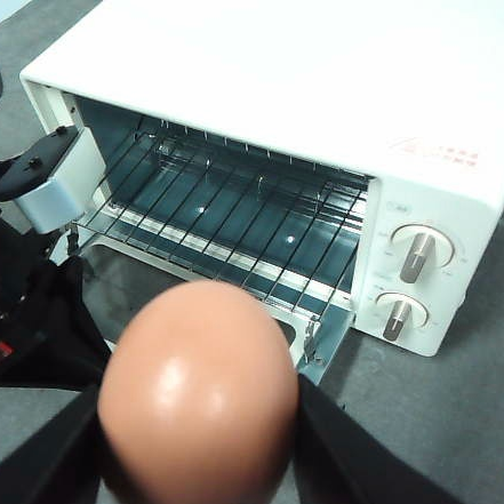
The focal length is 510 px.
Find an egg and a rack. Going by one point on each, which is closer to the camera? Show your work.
Egg: at (199, 393), depth ≈ 9.1 cm
Rack: at (247, 216), depth ≈ 52.9 cm
Depths: 9.1 < 52.9
Answer: egg
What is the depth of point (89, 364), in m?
0.312
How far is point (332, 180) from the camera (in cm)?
51.6
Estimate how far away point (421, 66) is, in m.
0.344
